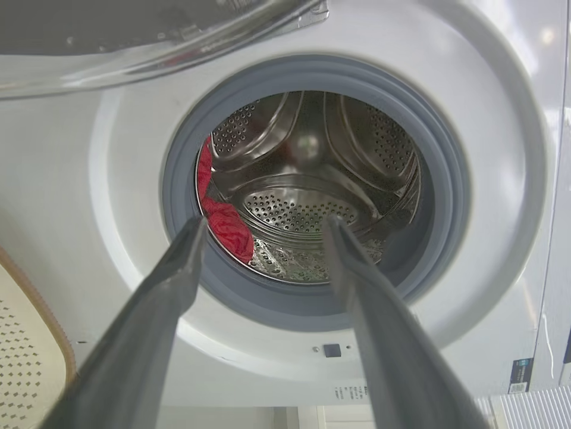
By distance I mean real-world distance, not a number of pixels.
Q: How far apart, point to point, are the spot at (391, 51) and the spot at (468, 310)? Round it.
A: roughly 0.31 m
Q: Could you work out the distance between the spot at (292, 301) and the spot at (288, 59)? Round it.
A: roughly 0.32 m
Q: What's the camera depth reading for the spot at (391, 51)? Round it.
A: roughly 0.27 m
Q: depth of the spot at (68, 329)
Round it.
A: roughly 0.45 m
Q: By what amount is the spot at (188, 365) deeper than the spot at (288, 59)? Round it.
A: roughly 0.17 m
Q: What is the distance between the camera and the spot at (292, 301)? Round it.
A: roughly 0.43 m
Q: Range to the spot at (561, 270)? Round it.
A: roughly 0.32 m
Q: From the camera, how far is the spot at (468, 310)? Round it.
A: roughly 0.37 m
